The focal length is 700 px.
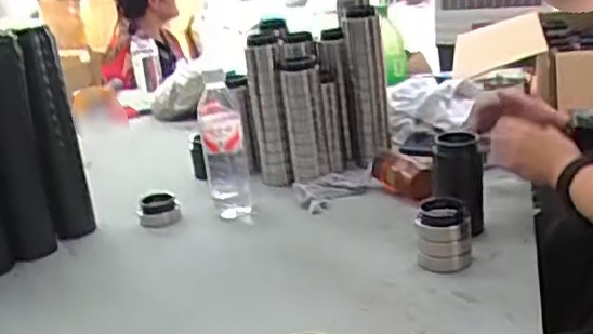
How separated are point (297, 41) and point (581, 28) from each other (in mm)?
508

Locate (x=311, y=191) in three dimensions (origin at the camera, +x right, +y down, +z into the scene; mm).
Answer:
(23, 39, 1087)

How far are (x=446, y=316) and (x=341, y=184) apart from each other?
0.390 m

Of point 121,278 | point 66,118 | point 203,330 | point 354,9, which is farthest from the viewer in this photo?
point 354,9

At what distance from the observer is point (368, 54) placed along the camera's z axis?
1.150 meters

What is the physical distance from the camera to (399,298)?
798mm

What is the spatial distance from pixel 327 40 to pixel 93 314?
0.607 m

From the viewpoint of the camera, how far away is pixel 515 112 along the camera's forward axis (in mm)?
972

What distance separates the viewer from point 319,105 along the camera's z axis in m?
1.106

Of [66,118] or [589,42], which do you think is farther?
[589,42]

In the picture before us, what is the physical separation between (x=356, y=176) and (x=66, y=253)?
0.469 meters

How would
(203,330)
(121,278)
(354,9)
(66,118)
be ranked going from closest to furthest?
1. (203,330)
2. (121,278)
3. (66,118)
4. (354,9)

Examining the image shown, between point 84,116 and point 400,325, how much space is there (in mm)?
1447

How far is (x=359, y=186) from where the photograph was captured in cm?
111.7

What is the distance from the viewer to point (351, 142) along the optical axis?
3.897 feet

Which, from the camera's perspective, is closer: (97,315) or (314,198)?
(97,315)

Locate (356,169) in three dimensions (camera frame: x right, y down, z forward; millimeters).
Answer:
(101, 4, 1188)

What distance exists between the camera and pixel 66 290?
903 mm

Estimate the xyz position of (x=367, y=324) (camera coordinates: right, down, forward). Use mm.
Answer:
(76, 170, 755)

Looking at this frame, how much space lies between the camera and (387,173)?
1089mm

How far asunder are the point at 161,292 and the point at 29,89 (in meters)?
0.357

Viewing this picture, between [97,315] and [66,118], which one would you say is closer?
[97,315]

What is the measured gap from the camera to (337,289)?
2.686ft
